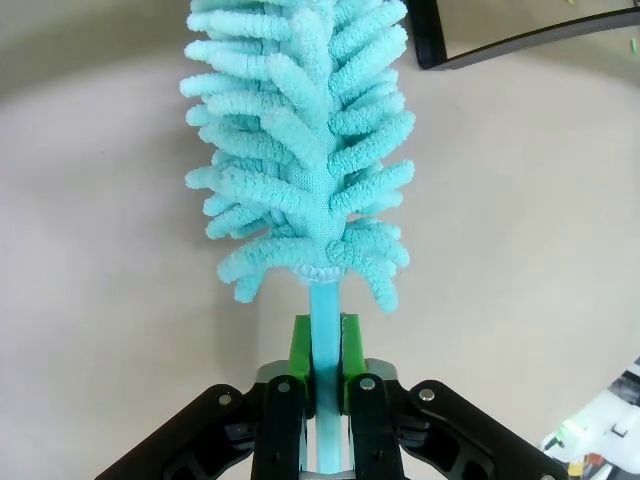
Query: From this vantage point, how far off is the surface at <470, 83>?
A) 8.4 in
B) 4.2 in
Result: A)
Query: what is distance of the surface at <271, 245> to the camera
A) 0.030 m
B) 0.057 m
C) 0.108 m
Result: C)
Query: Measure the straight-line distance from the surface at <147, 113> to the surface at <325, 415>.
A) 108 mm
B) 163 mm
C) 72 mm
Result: B)
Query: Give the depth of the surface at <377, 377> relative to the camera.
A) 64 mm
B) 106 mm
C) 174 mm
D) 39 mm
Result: B)
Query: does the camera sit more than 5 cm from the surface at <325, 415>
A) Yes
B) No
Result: A)
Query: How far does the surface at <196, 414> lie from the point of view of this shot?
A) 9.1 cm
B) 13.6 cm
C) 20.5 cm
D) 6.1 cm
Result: A)
